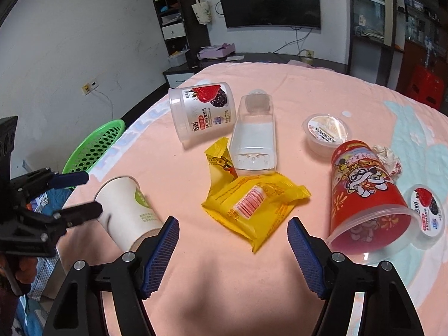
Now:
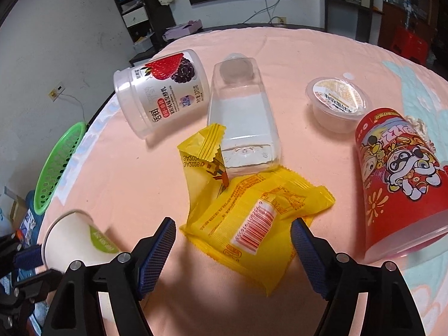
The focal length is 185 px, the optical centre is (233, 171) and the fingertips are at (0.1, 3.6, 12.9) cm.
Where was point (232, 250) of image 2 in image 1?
[233, 213]
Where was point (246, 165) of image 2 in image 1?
[253, 169]
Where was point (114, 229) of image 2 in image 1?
[148, 197]
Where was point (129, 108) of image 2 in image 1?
[177, 118]
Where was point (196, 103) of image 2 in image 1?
[225, 123]
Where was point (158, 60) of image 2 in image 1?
[202, 87]
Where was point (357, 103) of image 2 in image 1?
[341, 135]
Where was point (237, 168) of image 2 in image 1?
[246, 170]
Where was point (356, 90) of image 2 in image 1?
[343, 125]
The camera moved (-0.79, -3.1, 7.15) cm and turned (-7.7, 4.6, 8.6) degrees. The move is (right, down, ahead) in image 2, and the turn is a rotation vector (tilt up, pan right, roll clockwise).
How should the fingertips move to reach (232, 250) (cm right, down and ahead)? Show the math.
In image 1: (233, 213)
Lens distortion: small
Without the rotation = (233, 213) rotated by (7.7, -4.6, -8.6) degrees = (223, 188)
Disparity in y = 188 - 250 = -62 px
Pixels from centre = 188 - 171 = 17 px
Depth = (focal length · move down - pixels from centre · move ahead) / disparity = (185 · (-3.1) - 17 · 7.15) / (-62) = (-573.5 - 121.55) / (-62) = -695.05 / (-62) = 11.2 cm
Right of the camera ≈ -0.1 cm
Down from the camera ≈ 5.1 cm
From the fingertips = (right, down, depth) - fingertips = (-0.1, 5.1, 11.2) - (0.1, 3.6, 12.9) = (-0.2, 1.5, -1.7) cm
Would closing now pinch that exact spot? yes
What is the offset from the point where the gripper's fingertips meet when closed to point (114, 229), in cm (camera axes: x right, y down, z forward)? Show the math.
In image 1: (148, 197)
Lens distortion: too large to triangulate
Depth by eye ≈ 15.3 cm
Right of the camera ≈ -12.2 cm
Down from the camera ≈ 5.9 cm
From the fingertips = (right, down, depth) - fingertips = (-12.2, 5.9, 15.3) - (0.1, 3.6, 12.9) = (-12.3, 2.3, 2.4) cm
Would closing now pinch that exact spot? no
